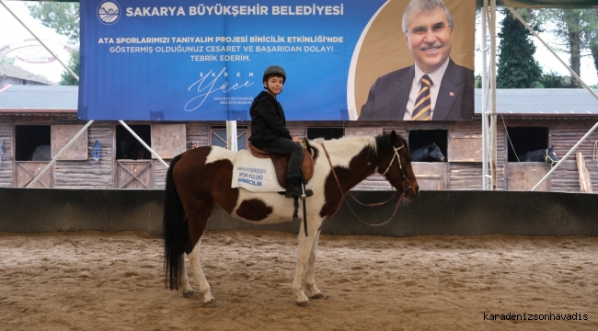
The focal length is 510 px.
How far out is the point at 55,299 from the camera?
5.27 meters

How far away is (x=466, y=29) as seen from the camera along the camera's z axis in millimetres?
9055

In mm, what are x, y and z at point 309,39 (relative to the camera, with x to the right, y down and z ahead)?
(188, -2234, 9148)

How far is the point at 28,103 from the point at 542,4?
16.9 m

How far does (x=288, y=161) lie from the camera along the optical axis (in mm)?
5320

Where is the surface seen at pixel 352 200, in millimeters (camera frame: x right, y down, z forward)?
(940, 619, 8984)

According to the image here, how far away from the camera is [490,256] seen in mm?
7824

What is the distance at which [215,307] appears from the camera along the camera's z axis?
16.6ft

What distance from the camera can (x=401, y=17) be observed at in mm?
9102

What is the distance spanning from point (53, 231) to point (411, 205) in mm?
6313

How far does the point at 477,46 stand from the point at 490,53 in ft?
60.6

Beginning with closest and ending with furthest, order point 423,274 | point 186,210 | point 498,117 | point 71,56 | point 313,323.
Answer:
point 313,323
point 186,210
point 423,274
point 498,117
point 71,56

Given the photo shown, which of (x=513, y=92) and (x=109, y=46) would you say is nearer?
(x=109, y=46)

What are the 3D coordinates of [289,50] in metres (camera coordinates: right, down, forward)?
(-0.17, -2.06, 9.17)

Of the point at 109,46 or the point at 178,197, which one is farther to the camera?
the point at 109,46

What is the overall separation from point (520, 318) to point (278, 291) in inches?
97.6

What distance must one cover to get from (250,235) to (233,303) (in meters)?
3.86

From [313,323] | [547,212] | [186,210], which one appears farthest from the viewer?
[547,212]

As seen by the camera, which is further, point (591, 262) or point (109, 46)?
point (109, 46)

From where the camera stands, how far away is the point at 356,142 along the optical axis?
5.59m

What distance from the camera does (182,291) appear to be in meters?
5.59

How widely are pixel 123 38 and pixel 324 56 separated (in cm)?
360

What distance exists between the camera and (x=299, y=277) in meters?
5.23
